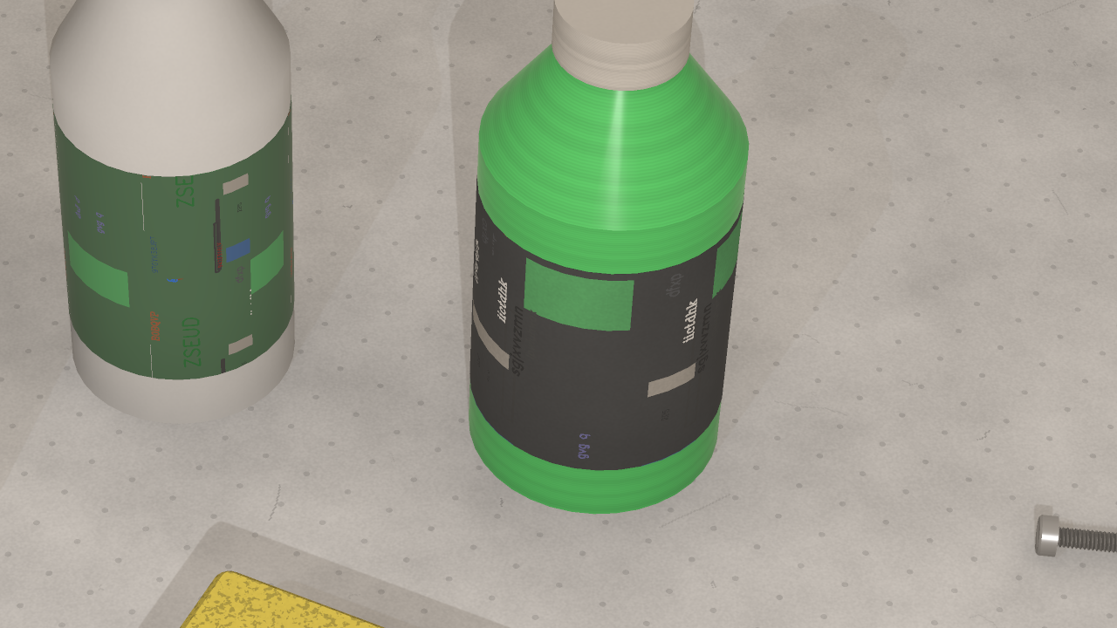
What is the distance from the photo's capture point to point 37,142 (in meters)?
0.886

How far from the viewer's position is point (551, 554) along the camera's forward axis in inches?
31.17

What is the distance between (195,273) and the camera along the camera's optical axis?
0.783 metres

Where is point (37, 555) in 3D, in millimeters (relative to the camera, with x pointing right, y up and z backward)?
(-119, -55, -785)

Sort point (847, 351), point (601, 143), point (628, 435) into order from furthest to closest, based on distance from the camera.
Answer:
point (847, 351) > point (628, 435) > point (601, 143)

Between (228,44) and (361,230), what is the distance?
0.405 feet

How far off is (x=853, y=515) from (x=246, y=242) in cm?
15.6

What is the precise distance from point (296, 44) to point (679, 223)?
209mm

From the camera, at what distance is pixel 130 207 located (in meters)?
0.769

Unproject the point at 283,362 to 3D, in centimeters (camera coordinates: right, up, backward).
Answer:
(-6.6, -1.2, -82.6)

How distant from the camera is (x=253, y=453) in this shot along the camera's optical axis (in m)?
0.810

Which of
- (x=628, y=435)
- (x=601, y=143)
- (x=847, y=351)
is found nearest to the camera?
(x=601, y=143)

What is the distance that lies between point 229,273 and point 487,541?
8.6 centimetres

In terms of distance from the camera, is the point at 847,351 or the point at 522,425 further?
the point at 847,351

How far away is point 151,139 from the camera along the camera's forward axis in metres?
0.754

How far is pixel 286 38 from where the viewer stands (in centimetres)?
77.5

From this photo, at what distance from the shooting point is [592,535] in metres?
0.797

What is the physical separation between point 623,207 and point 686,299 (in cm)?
3.3

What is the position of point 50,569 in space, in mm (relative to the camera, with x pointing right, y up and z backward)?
(-116, -58, -782)

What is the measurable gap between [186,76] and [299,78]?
0.161m

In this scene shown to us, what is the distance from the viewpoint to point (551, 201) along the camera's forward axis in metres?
0.740

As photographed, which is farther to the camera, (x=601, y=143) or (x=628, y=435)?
(x=628, y=435)
